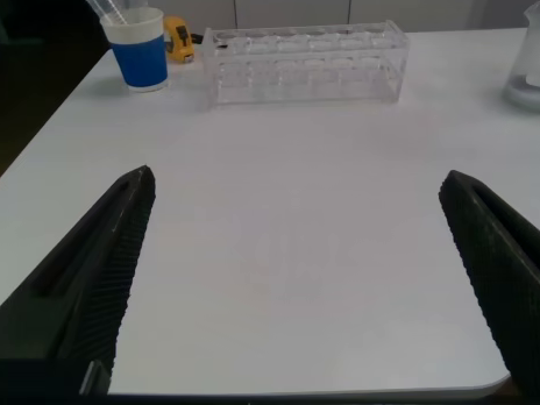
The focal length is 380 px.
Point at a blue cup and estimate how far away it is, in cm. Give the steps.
Position in the image: (135, 38)
Edge pixels: (131, 14), (151, 90)
Apparent size = sqrt((151 - 131)**2 + (90 - 14)**2) = 79 px
Actual size ~ 9.9 cm
Depth = focal length * actual size / apparent size = 380 * 9.9 / 79 = 47.6 cm
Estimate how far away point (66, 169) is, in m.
0.387
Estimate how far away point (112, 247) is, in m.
0.088
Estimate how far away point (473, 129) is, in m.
0.410
